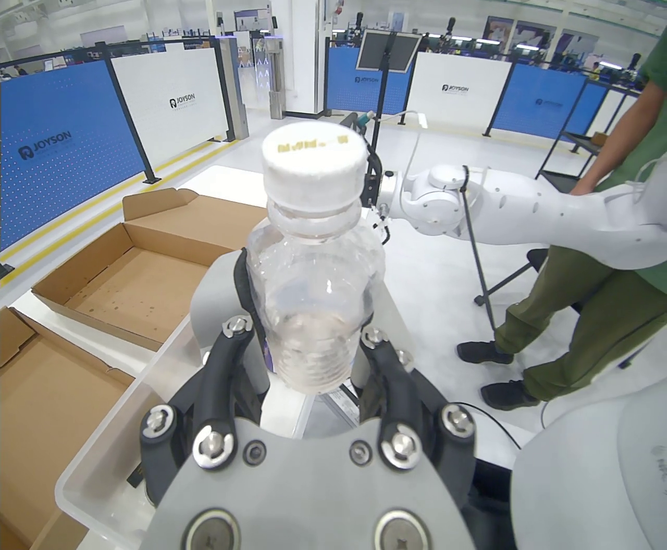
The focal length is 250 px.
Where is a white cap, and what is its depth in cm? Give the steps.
Location: (313, 161)
Endpoints: (263, 171), (365, 166)
Size in the image = sqrt((365 - 263)^2 + (171 - 166)^2) = 102 px
Actual size ≈ 3.0 cm
Distance = focal length * actual size / size in the image = 250 * 3.0 / 102 = 7.4 cm
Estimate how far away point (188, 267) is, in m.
0.53
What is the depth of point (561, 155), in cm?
330.7
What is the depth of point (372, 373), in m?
0.09
